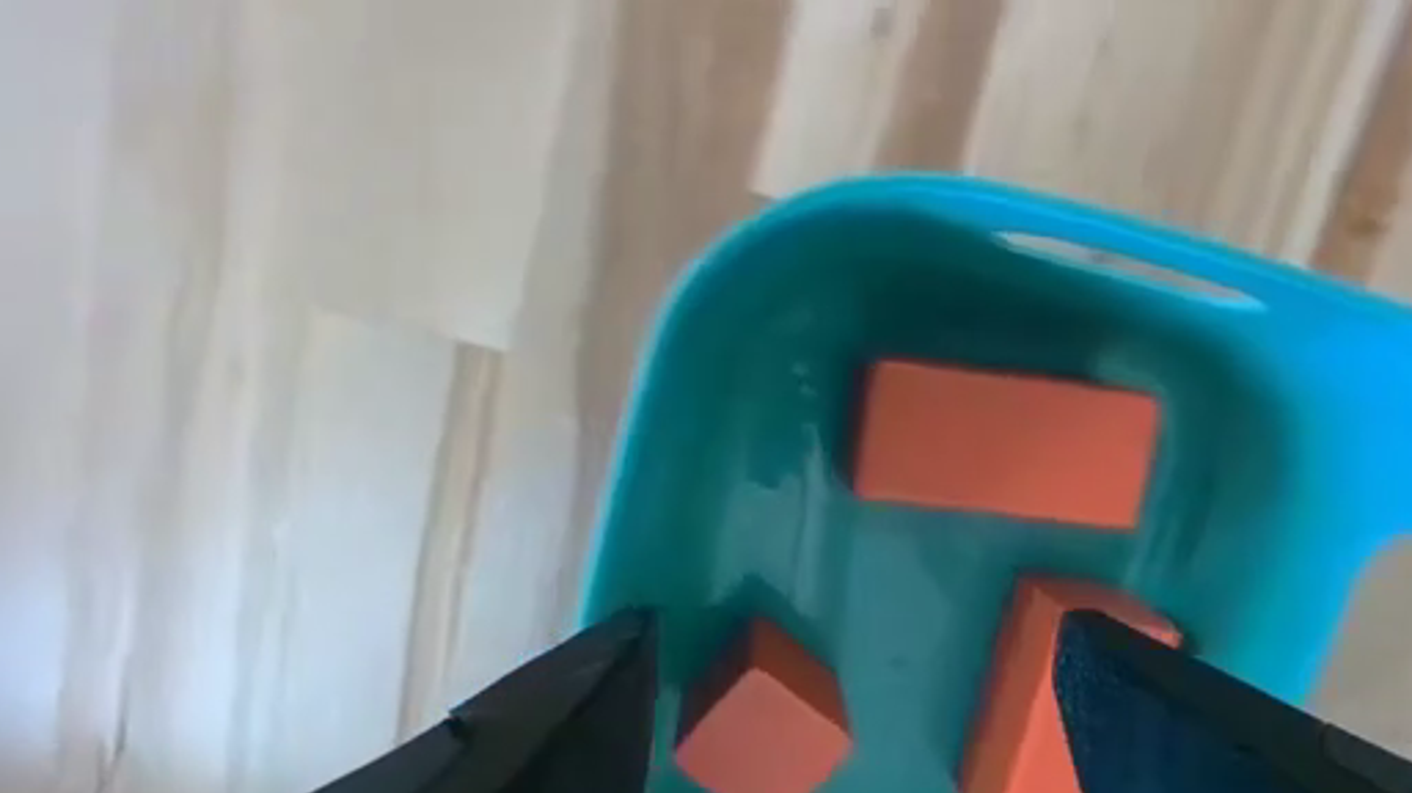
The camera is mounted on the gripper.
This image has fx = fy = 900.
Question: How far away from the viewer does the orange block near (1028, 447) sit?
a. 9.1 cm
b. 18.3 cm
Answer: b. 18.3 cm

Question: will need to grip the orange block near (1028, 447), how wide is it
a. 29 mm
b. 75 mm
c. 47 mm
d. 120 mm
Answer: a. 29 mm

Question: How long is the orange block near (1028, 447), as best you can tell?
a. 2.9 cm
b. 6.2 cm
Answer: b. 6.2 cm

